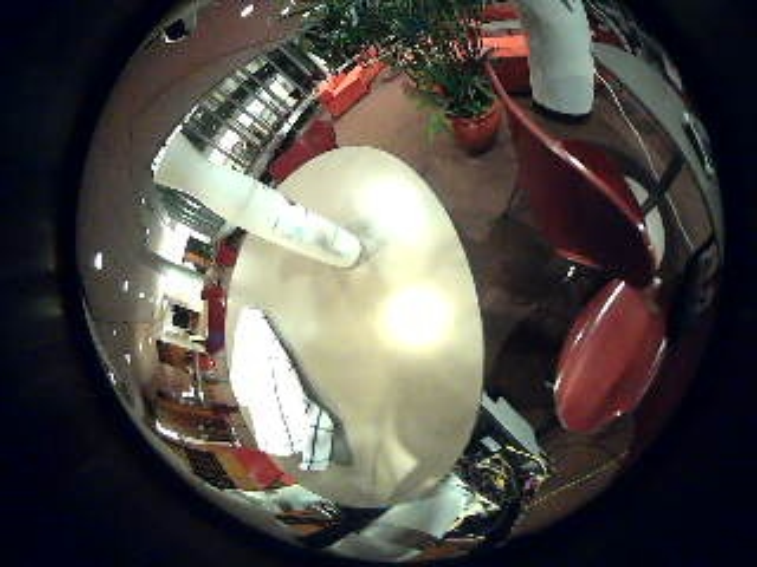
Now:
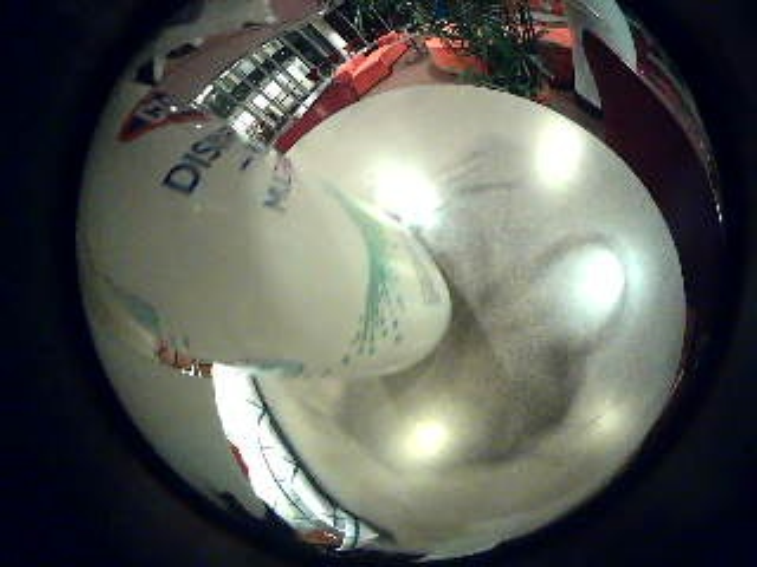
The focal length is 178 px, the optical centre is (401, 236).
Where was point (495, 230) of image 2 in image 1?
[367, 223]
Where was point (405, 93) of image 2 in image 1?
[352, 153]
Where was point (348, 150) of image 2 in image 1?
[324, 189]
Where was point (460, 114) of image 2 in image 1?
[369, 173]
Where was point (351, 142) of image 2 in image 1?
[325, 185]
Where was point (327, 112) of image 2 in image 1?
[310, 146]
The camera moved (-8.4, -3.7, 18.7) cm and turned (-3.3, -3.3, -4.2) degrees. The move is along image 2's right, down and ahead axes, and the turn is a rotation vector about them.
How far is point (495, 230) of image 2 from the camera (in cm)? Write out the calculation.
In image 1: (367, 223)
Lens distortion: small
Corrected for the turn = (367, 223) rotated by (3.3, 3.3, 4.2) degrees = (379, 211)
Parallax in x = 379 − 495 = -116 px
Pixels from centre = 379 − 401 = -22 px
Depth = (focal length × move right − pixels from centre × move ahead) ÷ parallax = (178 × (-8.4) − (-22) × 18.7) ÷ (-116) = (-1495.2 − (-411.4)) ÷ (-116) = -1083.8 ÷ (-116) = 9.3 cm
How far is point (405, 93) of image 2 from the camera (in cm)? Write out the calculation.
In image 1: (352, 153)
Lens distortion: too large to triangulate
Estimated depth ≈ 19.8 cm
